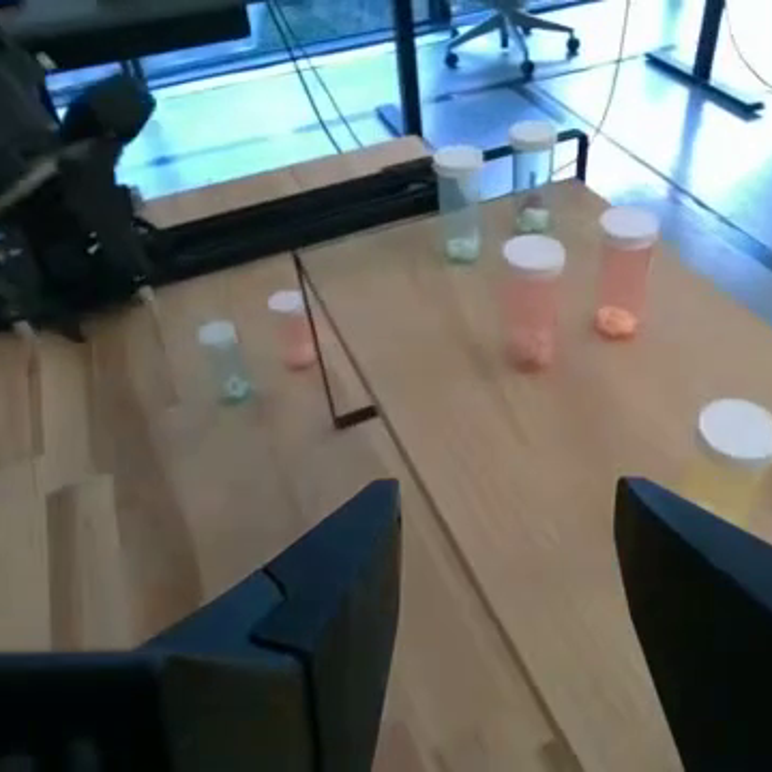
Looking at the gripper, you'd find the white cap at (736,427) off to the right in this shot.
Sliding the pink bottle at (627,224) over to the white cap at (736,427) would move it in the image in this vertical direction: down.
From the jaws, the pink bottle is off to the right as seen in the photo.
